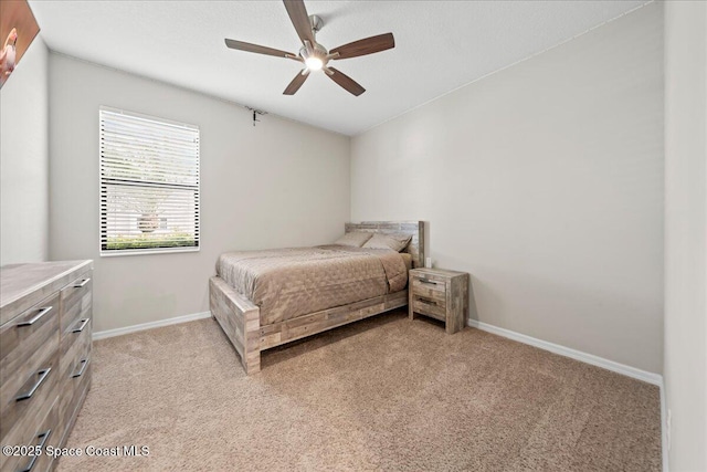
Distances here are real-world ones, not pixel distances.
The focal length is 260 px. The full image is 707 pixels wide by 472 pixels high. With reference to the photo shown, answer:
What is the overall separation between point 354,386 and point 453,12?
2.82 metres

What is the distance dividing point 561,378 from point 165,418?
2.65 meters

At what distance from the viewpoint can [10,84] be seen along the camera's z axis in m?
1.69

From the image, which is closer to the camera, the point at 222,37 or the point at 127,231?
the point at 222,37

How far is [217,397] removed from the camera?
1696 millimetres

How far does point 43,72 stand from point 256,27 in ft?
6.32

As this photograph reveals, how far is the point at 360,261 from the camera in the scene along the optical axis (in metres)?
2.72

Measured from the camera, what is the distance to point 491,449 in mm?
1291

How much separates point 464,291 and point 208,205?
3198 millimetres

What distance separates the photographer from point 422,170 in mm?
3369

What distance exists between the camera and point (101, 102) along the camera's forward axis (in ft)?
8.42

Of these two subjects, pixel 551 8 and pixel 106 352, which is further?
pixel 106 352

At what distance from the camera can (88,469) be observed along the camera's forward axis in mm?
1188

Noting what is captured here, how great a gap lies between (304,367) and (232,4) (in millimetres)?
2761

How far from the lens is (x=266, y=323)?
80.9 inches

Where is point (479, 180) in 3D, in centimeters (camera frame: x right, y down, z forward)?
(137, -60, 277)

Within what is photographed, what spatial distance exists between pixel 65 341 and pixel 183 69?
8.53ft

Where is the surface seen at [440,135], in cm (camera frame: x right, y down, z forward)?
(107, -124, 316)

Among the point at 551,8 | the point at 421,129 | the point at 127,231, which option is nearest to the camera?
the point at 551,8

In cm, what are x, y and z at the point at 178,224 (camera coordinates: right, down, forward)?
(-206, -13, 302)

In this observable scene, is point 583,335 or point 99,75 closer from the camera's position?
point 583,335

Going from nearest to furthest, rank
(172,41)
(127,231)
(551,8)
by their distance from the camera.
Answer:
(551,8) < (172,41) < (127,231)

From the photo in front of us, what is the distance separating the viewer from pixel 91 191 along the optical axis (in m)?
2.54
